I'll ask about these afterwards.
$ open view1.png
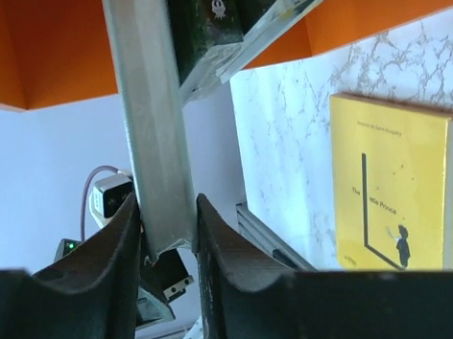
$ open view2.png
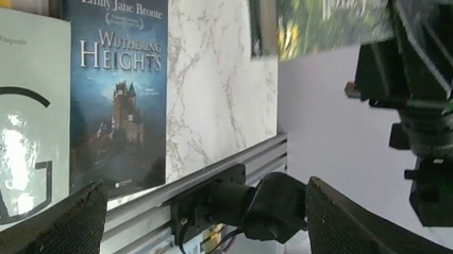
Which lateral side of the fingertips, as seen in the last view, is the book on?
left
